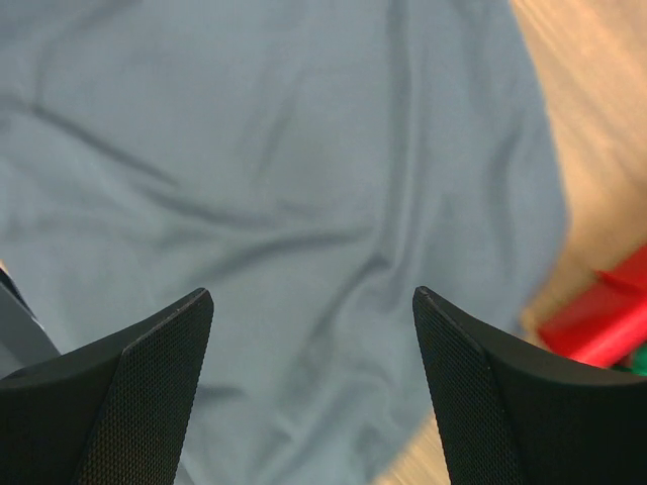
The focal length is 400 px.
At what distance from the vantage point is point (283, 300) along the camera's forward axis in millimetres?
299

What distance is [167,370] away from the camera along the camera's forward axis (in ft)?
0.35

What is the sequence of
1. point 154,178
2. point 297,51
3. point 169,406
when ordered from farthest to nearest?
point 154,178
point 297,51
point 169,406

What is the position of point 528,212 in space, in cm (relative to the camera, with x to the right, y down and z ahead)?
(13.9, -2.2, 27.1)

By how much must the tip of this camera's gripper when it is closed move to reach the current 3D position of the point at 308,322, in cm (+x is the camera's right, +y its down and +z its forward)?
(-0.7, 4.0, 15.2)

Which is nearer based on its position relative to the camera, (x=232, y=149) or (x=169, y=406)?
(x=169, y=406)

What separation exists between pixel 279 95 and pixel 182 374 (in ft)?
0.69

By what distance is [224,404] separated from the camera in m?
0.32

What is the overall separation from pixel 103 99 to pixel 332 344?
245 mm

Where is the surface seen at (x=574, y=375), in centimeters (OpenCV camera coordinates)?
(4.3, 2.3, 6.8)

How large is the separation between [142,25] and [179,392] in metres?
0.26

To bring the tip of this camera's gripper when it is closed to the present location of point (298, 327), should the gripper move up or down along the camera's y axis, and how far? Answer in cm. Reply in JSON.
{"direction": "down", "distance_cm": 4.4}

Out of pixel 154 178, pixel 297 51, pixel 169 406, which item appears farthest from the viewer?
pixel 154 178

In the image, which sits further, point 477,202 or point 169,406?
point 477,202

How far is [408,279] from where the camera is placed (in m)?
0.29

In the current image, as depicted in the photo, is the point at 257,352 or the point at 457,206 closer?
the point at 457,206

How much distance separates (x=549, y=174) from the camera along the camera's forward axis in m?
0.27

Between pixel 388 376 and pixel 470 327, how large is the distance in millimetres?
216

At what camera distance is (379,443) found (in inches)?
12.38

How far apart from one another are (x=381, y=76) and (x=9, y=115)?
27.5 cm

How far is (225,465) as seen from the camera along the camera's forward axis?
33.2cm

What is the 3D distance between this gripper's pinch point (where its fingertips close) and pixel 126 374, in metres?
0.07

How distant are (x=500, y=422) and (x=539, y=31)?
10.39 inches

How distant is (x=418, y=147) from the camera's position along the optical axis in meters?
0.27

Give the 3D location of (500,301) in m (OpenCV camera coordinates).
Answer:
(0.126, 0.041, 0.284)

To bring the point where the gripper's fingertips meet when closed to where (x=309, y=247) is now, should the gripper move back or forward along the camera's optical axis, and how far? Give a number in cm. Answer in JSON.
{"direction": "forward", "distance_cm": 14.1}

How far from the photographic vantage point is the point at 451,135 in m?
0.27
